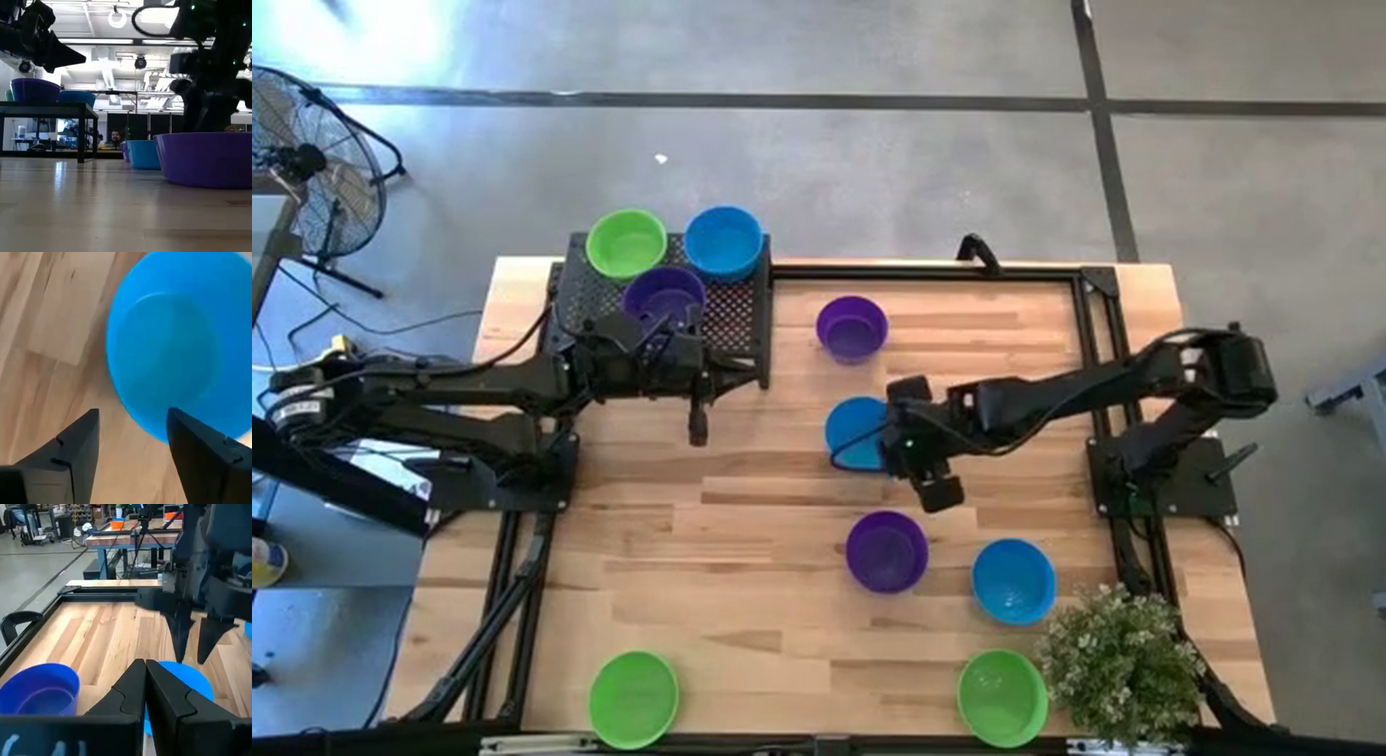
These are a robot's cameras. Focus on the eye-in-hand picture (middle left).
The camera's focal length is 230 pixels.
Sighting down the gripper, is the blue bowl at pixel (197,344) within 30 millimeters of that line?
No
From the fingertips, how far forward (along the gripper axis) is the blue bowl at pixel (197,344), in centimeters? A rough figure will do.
8 centimeters
